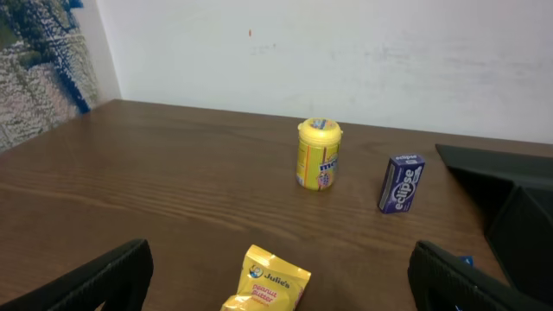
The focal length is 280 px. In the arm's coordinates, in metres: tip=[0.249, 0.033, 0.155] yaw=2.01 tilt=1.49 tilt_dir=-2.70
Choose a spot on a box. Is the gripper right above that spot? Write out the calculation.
Box: pixel (402, 183)
Spot straight below the gripper: below the image
Offset right in the image: about 0.152 m
Offset up in the image: about 0.207 m
Image right, in the arm's axes = (cos(yaw), sin(yaw)) = (cos(2.01), sin(2.01)) = (-0.425, 0.905)
Image up, in the arm's axes = (-sin(yaw), cos(yaw)) = (-0.905, -0.425)
Move = offset right * image right + offset up * image up = 0.152 * (-0.425, 0.905) + 0.207 * (-0.905, -0.425) = (-0.252, 0.050) m
New position = tip + move = (0.249, 0.033) + (-0.252, 0.050) = (-0.003, 0.083) m
Length of the move = sqrt((-0.252)^2 + 0.050^2) = 0.257 m
Lined up (within 0.02 m)? 0.257 >= 0.02, so no
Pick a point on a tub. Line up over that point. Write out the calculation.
Tub: pixel (319, 154)
Spot straight below the gripper: below the image
Offset right in the image: about 0.055 m
Offset up in the image: about 0.247 m
Image right, in the arm's axes = (cos(yaw), sin(yaw)) = (cos(2.01), sin(2.01)) = (-0.425, 0.905)
Image up, in the arm's axes = (-sin(yaw), cos(yaw)) = (-0.905, -0.425)
Move = offset right * image right + offset up * image up = 0.055 * (-0.425, 0.905) + 0.247 * (-0.905, -0.425) = (-0.247, -0.055) m
New position = tip + move = (0.249, 0.033) + (-0.247, -0.055) = (0.002, -0.022) m
Length of the move = sqrt((-0.247)^2 + (-0.055)^2) = 0.253 m
Already lined up (within 0.02 m)? 0.253 >= 0.02, so no
